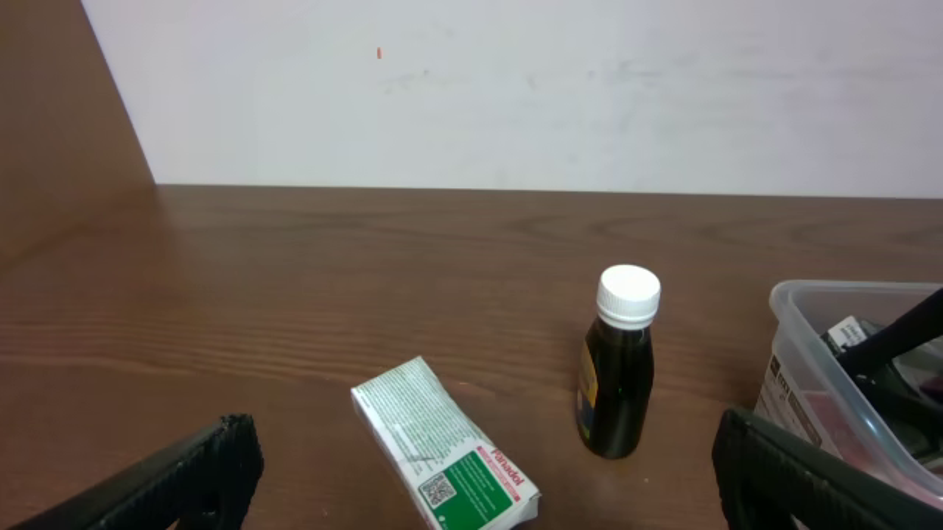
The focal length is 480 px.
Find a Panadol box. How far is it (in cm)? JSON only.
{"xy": [444, 464], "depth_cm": 24.0}
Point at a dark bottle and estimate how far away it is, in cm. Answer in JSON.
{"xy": [619, 361], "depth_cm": 24.2}
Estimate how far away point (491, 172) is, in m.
0.599
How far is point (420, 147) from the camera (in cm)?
59.3
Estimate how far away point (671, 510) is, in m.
0.248
